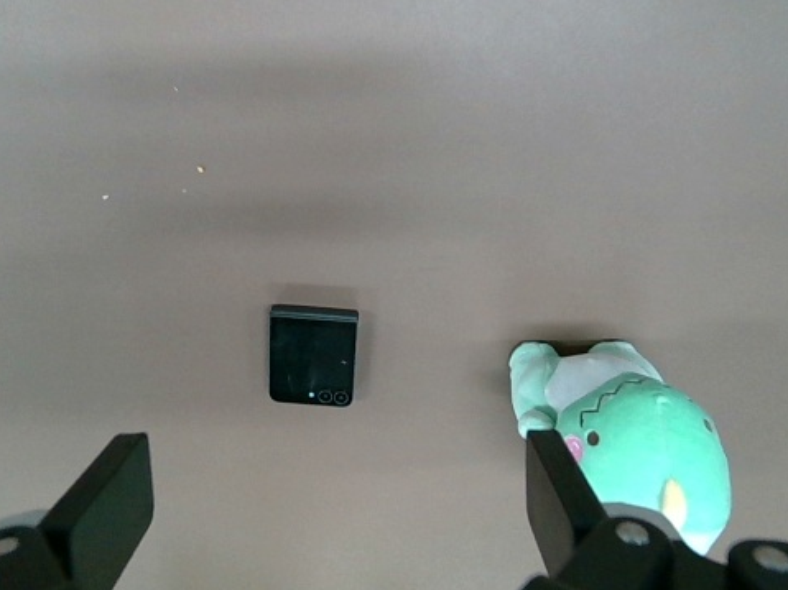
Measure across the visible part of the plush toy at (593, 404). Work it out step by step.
Physical size: about 19.0 cm
Endpoints: (521, 344), (727, 515)
Apparent size = sqrt((727 - 521)^2 + (515 - 344)^2) = 268 px
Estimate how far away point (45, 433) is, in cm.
56.5
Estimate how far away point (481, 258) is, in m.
0.508
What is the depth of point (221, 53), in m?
0.470
